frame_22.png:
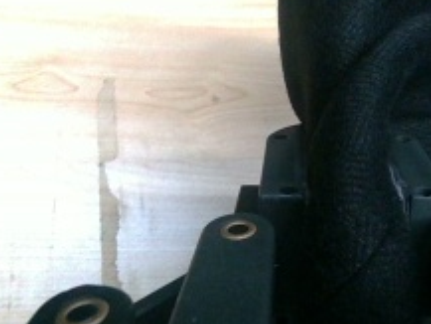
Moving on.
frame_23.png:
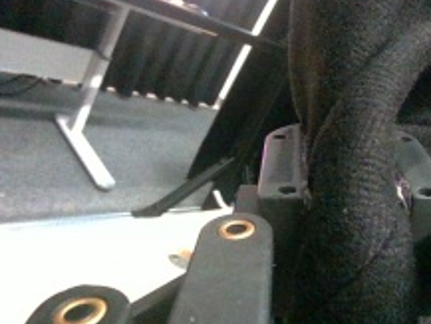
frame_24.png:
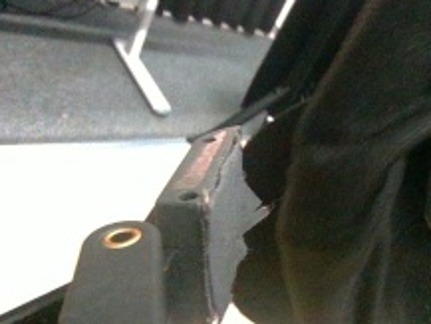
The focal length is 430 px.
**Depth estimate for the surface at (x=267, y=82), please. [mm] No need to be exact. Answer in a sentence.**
By my estimate, the surface at (x=267, y=82) is 1681 mm from the camera.

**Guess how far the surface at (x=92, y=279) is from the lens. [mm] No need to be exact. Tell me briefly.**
The depth of the surface at (x=92, y=279) is 65 mm.

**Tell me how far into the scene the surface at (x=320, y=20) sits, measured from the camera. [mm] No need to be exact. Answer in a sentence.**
From the viewpoint of this photo, the surface at (x=320, y=20) is 1489 mm away.

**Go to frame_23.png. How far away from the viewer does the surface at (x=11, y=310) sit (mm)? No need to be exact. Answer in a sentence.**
The z-distance from the camera to the surface at (x=11, y=310) is 465 mm.

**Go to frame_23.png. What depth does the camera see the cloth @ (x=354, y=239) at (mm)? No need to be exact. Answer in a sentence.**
Looking through the camera, the cloth @ (x=354, y=239) is about 71 mm away.

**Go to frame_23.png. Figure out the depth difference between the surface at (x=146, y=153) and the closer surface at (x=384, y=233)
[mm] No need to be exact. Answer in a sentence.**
The offset in depth of the surface at (x=146, y=153) relative to the surface at (x=384, y=233) is 2124 mm.

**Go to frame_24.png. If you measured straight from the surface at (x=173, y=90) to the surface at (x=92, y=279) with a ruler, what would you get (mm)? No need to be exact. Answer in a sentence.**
As the crow flies, the surface at (x=173, y=90) to the surface at (x=92, y=279) is 1920 mm.

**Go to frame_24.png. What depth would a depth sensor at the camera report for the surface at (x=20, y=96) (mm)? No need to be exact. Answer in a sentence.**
The estimated depth of the surface at (x=20, y=96) from the camera is 1549 mm.

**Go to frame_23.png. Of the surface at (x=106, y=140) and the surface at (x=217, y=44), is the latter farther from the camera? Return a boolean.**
true

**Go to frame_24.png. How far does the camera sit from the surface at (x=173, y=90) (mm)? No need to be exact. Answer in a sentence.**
The picture puts the surface at (x=173, y=90) at a depth of 1950 mm.

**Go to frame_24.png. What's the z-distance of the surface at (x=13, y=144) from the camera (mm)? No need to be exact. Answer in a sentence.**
The distance from the camera to the surface at (x=13, y=144) is 1373 mm.

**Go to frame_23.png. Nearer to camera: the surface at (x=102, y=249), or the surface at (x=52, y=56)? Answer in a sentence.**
Of the two, the surface at (x=102, y=249) and the surface at (x=52, y=56), the one nearest the camera is the surface at (x=102, y=249).

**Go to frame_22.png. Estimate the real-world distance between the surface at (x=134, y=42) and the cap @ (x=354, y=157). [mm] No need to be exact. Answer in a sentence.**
The segment joining the surface at (x=134, y=42) and the cap @ (x=354, y=157) has a length of 235 mm.

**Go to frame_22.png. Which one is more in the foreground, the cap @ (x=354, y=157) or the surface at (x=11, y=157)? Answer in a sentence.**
The nearer to the camera, of the cap @ (x=354, y=157) and the surface at (x=11, y=157), is the cap @ (x=354, y=157).

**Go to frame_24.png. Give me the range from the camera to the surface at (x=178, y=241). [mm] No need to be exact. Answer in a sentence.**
The picture puts the surface at (x=178, y=241) at a depth of 78 mm.

